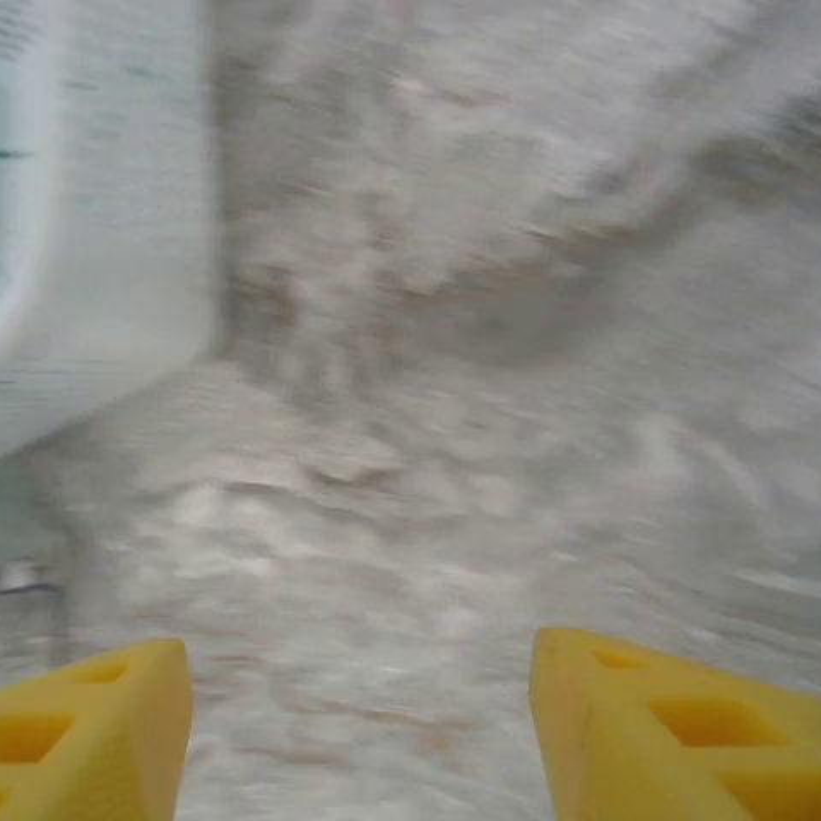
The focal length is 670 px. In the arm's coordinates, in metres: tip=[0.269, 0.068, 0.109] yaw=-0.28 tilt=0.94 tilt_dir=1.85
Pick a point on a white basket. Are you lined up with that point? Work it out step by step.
White basket: at (81, 295)
Going straight down, the gripper lands at: (584, 644)
Offset right in the picture ≈ -0.111 m
Offset up in the picture ≈ 0.100 m
Picture right, in the arm's axes = (cos(yaw), sin(yaw)) = (cos(-0.28), sin(-0.28)) = (0.961, -0.276)
Picture up, in the arm's axes = (-sin(yaw), cos(yaw)) = (0.276, 0.961)
Move = offset right * picture right + offset up * picture up = -0.111 * (0.961, -0.276) + 0.100 * (0.276, 0.961) = (-0.079, 0.127) m
Goal = tip + move = (0.269, 0.068) + (-0.079, 0.127) = (0.190, 0.195) m
Distance to move = sqrt((-0.079)^2 + 0.127^2) = 0.150 m
Lined up (within 0.02 m)? 0.150 >= 0.02, so no
